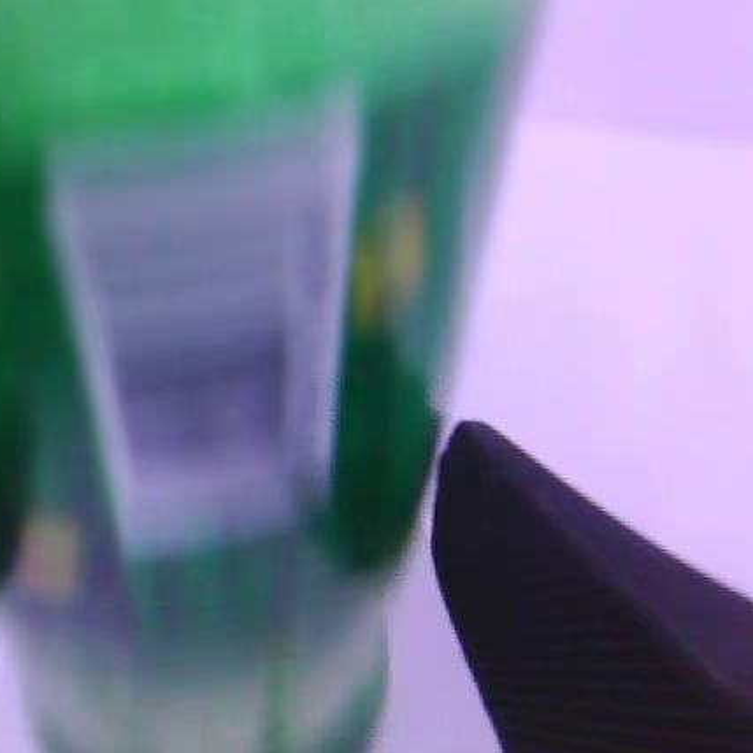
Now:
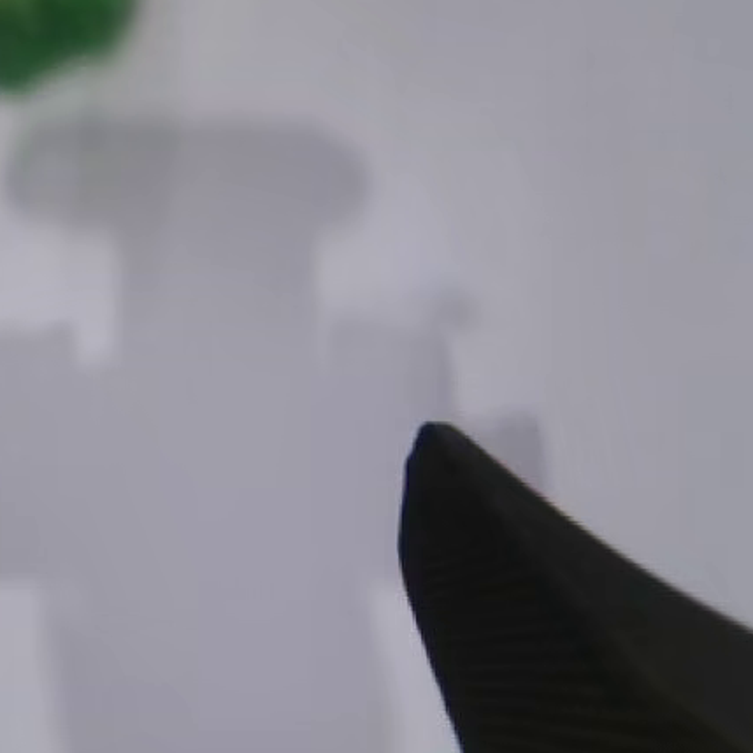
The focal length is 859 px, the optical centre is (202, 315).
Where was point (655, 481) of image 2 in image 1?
out of view
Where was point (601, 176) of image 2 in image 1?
out of view
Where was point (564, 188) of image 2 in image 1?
out of view
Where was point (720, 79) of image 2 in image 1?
out of view
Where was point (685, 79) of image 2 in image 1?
out of view
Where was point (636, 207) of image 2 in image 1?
out of view
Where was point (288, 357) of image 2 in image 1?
out of view
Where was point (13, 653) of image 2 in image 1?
out of view
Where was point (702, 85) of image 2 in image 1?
out of view
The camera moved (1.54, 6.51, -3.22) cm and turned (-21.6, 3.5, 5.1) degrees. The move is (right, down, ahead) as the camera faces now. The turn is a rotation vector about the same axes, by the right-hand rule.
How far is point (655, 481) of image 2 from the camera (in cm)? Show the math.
Match in image 1: out of view, so can't triangulate
Estimated depth ≈ 16.7 cm
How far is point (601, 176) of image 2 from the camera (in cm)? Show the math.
Match in image 1: out of view, so can't triangulate
Estimated depth ≈ 19.6 cm
